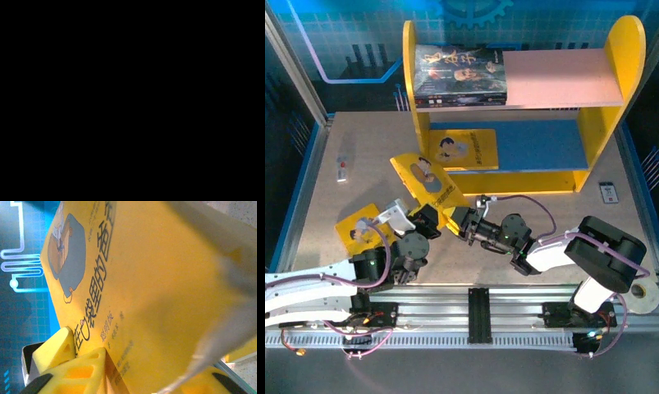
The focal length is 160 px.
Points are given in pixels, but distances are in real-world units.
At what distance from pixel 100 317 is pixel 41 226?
0.739m

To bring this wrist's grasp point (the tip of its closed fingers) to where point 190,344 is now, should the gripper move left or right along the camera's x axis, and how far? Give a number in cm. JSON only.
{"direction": "right", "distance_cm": 1.8}

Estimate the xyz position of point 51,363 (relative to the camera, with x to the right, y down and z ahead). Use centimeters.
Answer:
(-5.5, 4.5, 10.9)

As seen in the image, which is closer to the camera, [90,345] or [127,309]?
[127,309]

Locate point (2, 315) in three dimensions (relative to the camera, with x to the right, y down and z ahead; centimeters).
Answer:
(-56.7, 7.1, 69.5)

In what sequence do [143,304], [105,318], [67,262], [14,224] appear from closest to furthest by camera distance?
1. [143,304]
2. [105,318]
3. [67,262]
4. [14,224]

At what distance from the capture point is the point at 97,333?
9.3cm

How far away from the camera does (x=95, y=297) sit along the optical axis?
0.305ft

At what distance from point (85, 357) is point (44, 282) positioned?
0.689 metres

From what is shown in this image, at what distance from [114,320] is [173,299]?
0.118 ft

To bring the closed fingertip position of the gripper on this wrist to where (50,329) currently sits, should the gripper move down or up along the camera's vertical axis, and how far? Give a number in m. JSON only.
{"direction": "down", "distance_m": 0.097}

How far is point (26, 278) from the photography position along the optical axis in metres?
0.674

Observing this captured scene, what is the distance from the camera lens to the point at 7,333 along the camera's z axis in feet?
2.293

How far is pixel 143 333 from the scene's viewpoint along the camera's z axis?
0.208 feet

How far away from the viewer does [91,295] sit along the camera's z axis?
97 millimetres

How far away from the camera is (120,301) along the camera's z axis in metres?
0.076

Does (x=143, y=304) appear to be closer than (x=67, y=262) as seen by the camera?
Yes

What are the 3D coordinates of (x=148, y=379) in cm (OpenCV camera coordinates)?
(0.7, 3.2, 6.2)

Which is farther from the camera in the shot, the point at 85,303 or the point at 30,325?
the point at 30,325

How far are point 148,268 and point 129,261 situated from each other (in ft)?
0.041

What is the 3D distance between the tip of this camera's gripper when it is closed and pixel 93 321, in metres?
0.032

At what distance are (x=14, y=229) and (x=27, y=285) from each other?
24.2 centimetres

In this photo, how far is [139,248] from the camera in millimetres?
65

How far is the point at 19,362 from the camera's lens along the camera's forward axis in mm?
704

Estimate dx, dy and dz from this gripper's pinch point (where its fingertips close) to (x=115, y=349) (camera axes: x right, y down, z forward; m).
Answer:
(-0.008, -0.009, -0.014)

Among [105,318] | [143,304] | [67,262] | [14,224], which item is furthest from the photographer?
[14,224]

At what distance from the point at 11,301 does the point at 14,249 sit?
0.736 ft
